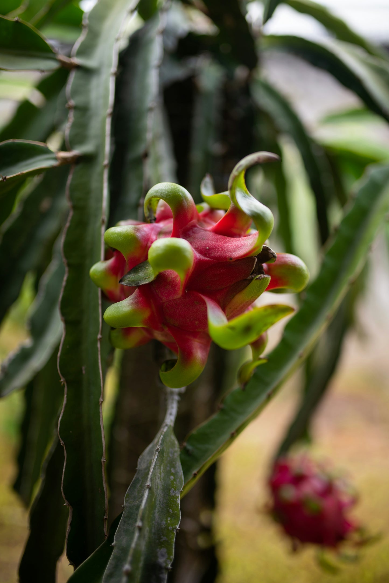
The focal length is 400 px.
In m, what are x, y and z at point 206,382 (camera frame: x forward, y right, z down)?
(0.81, 0.02, 0.18)

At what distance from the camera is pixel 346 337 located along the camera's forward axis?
97 centimetres

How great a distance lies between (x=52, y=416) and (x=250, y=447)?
1433mm

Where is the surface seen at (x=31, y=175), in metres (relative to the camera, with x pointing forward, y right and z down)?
(0.38, -0.15, -0.11)

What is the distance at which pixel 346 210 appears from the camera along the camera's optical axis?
23.1 inches

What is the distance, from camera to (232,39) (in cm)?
66

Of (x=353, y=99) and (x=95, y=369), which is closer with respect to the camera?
(x=95, y=369)

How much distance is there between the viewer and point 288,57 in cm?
95

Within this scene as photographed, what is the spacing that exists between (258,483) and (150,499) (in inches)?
57.8

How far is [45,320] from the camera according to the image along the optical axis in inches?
19.7

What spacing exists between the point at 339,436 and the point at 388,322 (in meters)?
1.13

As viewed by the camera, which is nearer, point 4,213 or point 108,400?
point 4,213

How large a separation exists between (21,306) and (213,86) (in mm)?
1394

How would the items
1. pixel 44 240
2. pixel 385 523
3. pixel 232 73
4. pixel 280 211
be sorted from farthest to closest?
pixel 385 523 → pixel 280 211 → pixel 232 73 → pixel 44 240

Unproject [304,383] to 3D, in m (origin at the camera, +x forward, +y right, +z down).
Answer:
(1.00, 0.28, 0.23)

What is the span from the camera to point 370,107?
25.3 inches

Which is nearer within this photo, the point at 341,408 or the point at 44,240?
the point at 44,240

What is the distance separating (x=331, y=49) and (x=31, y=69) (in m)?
0.51

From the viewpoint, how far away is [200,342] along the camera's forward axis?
1.00 ft

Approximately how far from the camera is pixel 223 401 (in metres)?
0.41

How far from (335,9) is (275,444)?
4.91 ft

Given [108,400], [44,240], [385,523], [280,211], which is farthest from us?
[108,400]

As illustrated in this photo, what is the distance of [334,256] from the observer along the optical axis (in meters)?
0.53
